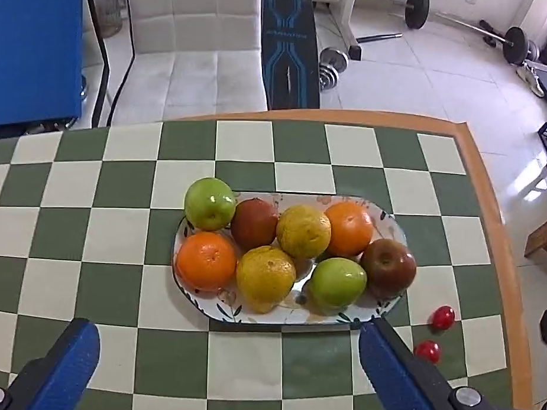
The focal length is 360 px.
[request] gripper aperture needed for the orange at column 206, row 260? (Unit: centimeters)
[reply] 6.3 centimeters.
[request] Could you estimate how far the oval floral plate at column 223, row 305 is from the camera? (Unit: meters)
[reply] 0.387 meters.
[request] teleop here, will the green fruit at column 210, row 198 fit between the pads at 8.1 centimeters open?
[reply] Yes.
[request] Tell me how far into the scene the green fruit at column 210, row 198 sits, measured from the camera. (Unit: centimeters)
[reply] 37.5 centimeters.
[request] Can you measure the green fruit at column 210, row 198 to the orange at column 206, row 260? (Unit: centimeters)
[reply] 6.4 centimeters.
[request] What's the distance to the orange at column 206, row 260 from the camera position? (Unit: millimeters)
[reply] 363 millimeters.
